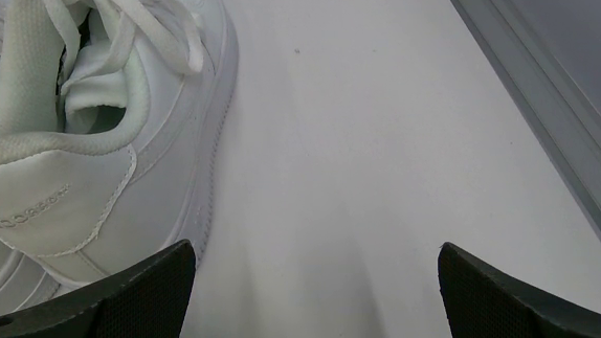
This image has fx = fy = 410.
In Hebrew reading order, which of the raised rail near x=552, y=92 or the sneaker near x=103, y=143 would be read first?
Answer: the raised rail
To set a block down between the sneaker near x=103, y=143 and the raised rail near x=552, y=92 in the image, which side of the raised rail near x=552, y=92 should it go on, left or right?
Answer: left
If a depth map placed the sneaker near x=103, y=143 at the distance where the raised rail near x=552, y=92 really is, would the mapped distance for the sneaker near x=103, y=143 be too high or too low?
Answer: too high
